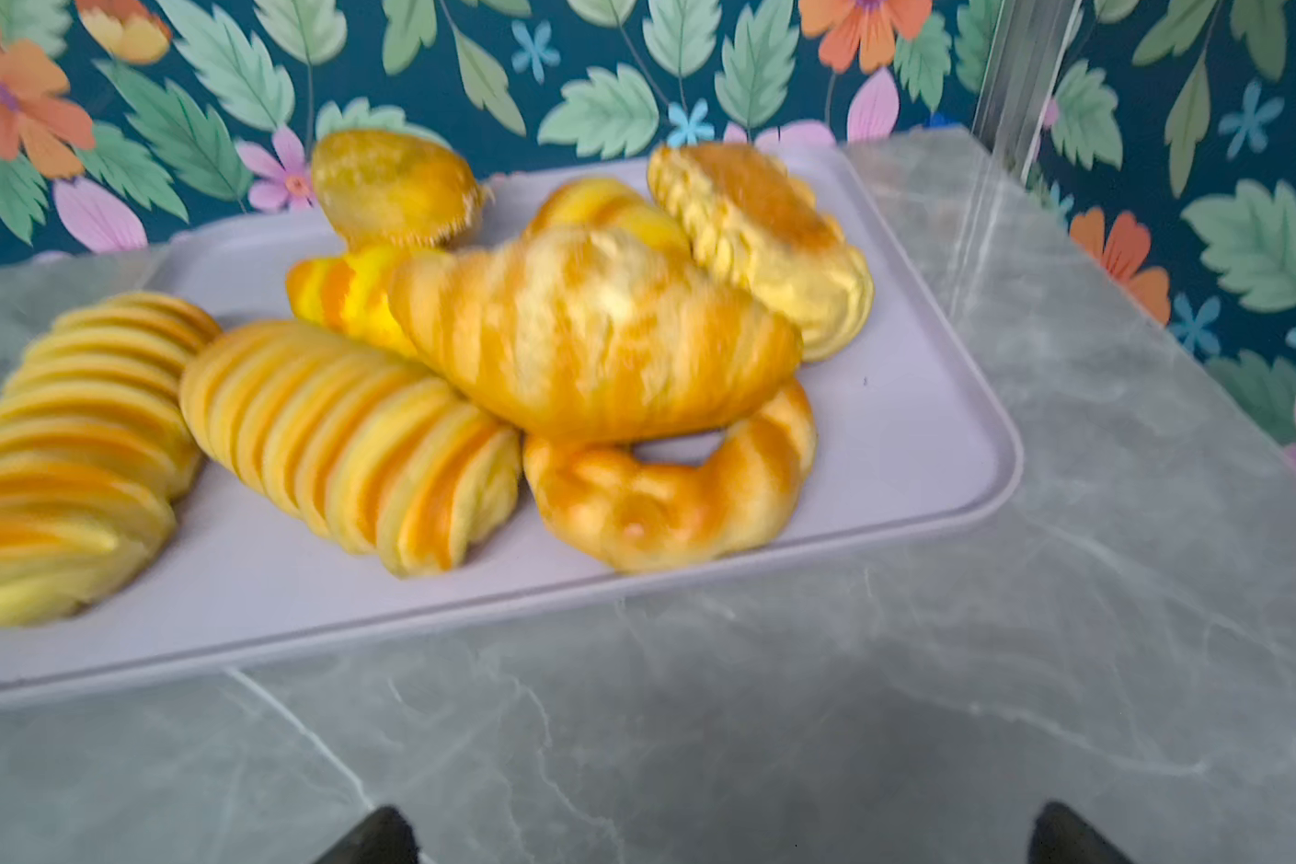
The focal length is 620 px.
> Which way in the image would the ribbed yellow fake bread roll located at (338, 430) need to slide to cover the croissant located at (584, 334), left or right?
right
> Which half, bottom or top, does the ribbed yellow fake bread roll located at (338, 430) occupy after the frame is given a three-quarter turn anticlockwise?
top
